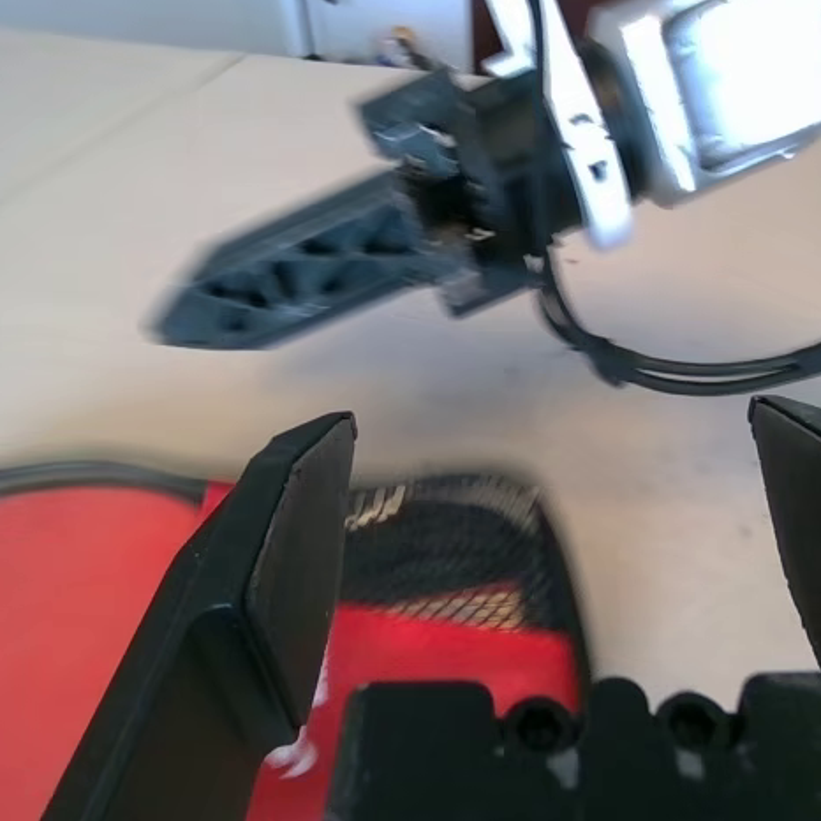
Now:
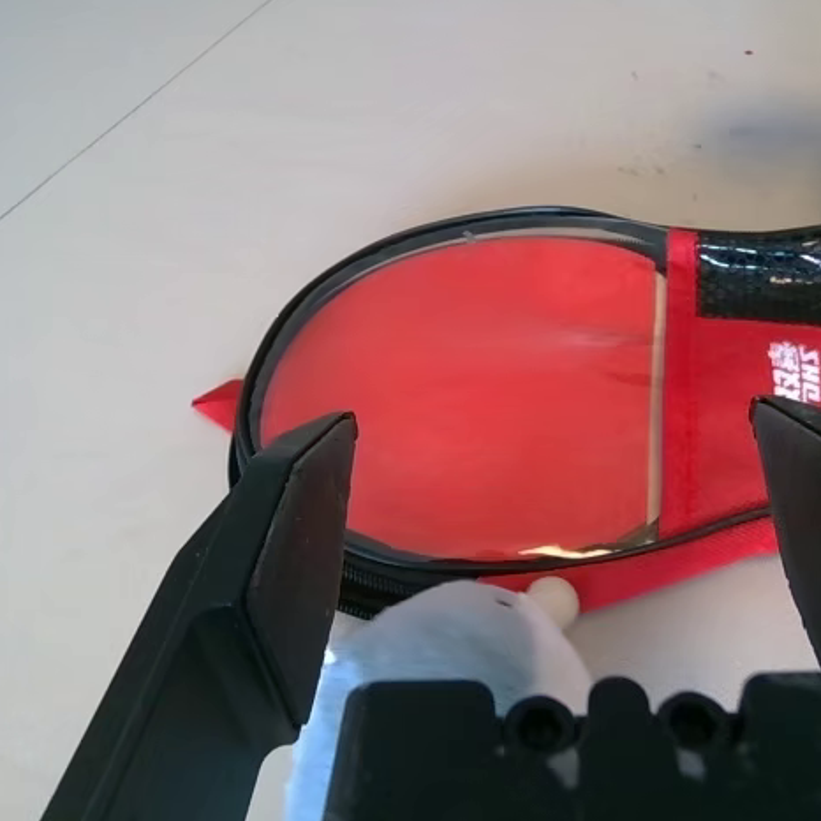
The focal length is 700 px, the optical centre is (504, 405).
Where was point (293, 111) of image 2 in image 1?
[44, 261]
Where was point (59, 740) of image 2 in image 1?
out of view
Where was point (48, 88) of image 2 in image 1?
out of view
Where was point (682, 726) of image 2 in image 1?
on the gripper
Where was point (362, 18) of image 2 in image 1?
[158, 152]
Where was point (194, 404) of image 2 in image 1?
out of view
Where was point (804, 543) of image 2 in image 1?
on the gripper
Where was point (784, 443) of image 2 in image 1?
on the gripper
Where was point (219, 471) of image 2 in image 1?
out of view
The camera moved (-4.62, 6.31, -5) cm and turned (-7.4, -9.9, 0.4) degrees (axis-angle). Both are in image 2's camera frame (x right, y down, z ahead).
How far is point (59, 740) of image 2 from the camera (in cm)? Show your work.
Match in image 1: out of view, so can't triangulate
Estimated depth ≈ 21.2 cm
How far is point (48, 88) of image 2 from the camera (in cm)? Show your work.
Match in image 1: out of view, so can't triangulate
Estimated depth ≈ 50.5 cm
